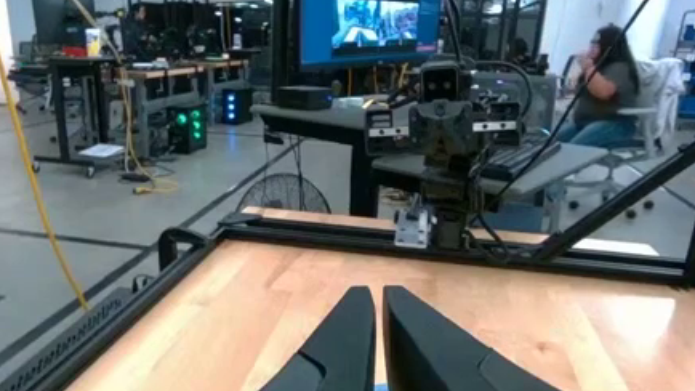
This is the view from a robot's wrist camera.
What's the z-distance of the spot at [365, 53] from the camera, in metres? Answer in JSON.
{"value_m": 1.39}
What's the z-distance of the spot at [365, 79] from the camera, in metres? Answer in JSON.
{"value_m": 1.56}
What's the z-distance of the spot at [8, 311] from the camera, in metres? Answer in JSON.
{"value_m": 2.17}
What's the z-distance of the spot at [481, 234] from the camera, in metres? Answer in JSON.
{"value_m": 0.90}
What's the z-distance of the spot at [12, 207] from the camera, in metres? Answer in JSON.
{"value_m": 3.44}
